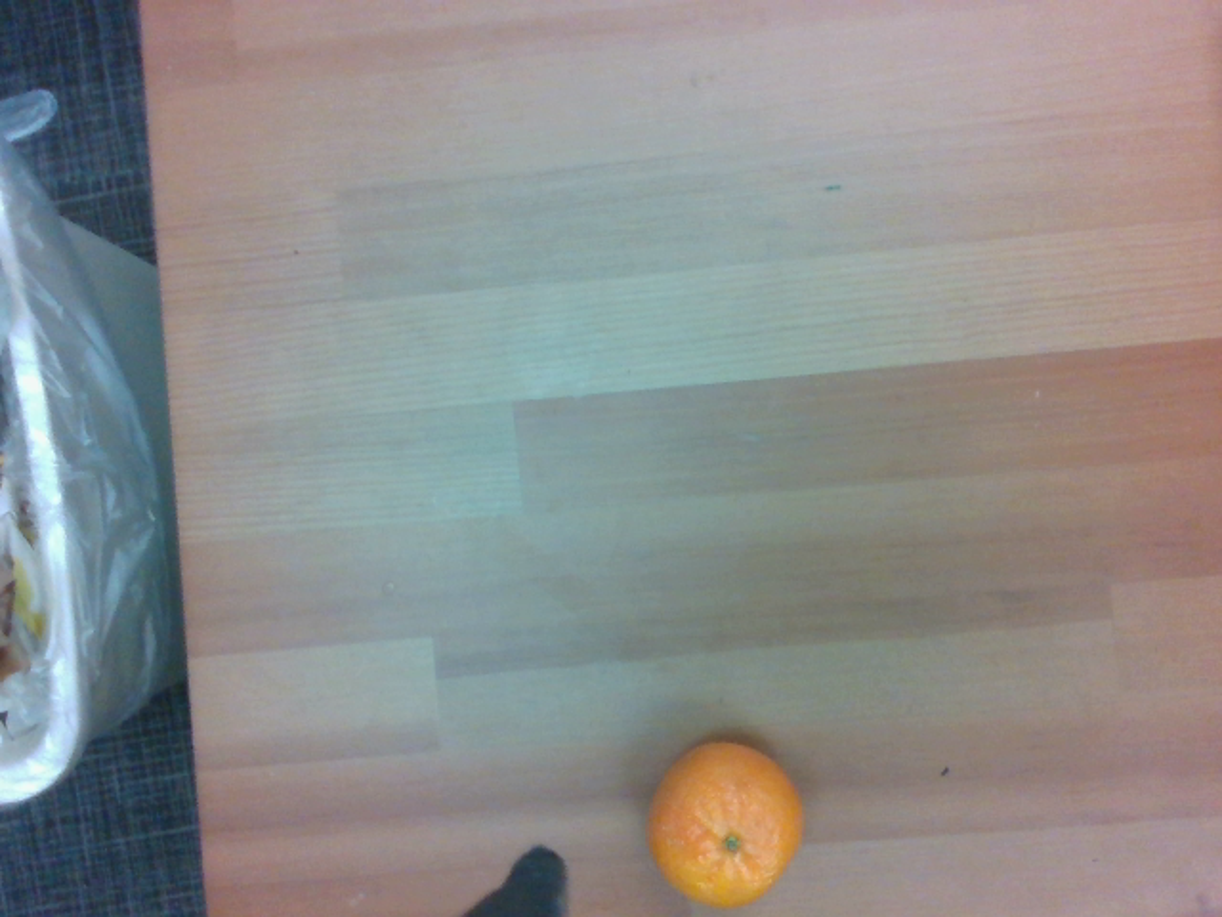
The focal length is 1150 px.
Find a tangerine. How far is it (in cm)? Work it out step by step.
Location: (728, 807)
Edge pixels: (663, 778), (783, 868)
Span in the image = √((783 − 663)² + (868 − 778)²) = 150 px
Physical span ≈ 4.7 cm
Depth = focal length × physical span ÷ span in the image = 1150 × 4.7 ÷ 150 = 36.0 cm
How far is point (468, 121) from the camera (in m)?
0.420
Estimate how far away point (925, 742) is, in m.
0.404
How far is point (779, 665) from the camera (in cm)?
40.7
